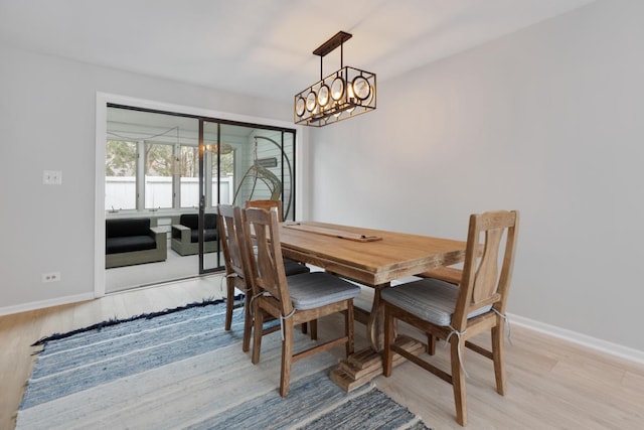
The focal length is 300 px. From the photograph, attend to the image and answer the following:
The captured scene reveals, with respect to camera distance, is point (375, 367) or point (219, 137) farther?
point (219, 137)

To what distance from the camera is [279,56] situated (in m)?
2.97

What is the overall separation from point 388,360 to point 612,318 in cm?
168

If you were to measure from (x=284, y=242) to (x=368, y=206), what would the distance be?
2.08 metres

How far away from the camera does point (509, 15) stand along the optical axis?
89.9 inches

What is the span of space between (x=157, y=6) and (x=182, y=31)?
1.10 ft

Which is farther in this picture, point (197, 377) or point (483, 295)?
point (197, 377)

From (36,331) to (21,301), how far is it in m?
0.68

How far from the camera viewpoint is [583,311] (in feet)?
7.31

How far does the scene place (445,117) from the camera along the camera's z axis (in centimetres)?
304

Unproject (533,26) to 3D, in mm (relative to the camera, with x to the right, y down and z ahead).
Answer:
(1695, -1506, 2402)

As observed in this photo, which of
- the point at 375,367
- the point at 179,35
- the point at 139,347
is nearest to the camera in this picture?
the point at 375,367

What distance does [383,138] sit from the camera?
367cm

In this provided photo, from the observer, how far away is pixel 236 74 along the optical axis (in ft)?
11.1

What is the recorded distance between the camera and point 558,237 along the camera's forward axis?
91.8 inches

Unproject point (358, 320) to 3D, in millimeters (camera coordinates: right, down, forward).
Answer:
(278, 798, 2268)

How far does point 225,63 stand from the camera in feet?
10.2

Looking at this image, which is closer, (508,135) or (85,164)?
(508,135)

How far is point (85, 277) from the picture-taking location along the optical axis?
10.2ft

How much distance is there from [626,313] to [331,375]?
206cm

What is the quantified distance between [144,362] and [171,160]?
510 cm

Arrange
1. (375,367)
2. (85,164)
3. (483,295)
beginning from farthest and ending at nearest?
(85,164) > (375,367) > (483,295)

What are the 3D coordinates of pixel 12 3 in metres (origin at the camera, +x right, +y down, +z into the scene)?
(-2.20, -1.50, 2.13)
